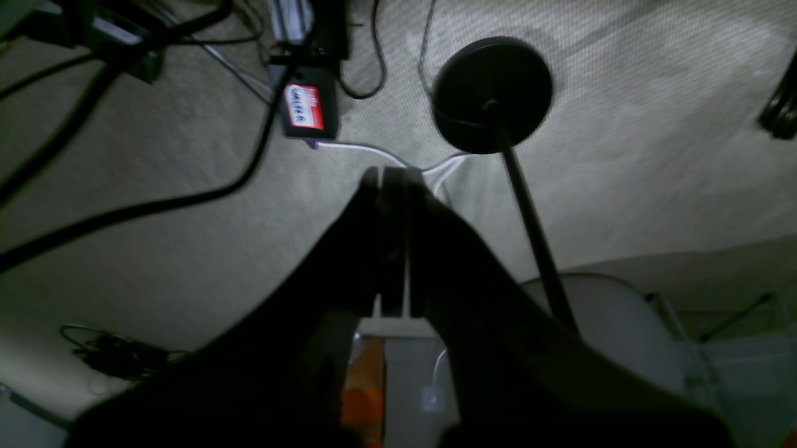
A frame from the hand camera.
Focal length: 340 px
open gripper how much for the labelled black box, in centimeters?
=> About 9.7 cm
Along the viewing direction, how far away is the labelled black box, in centimeters?
=> About 56.6 cm
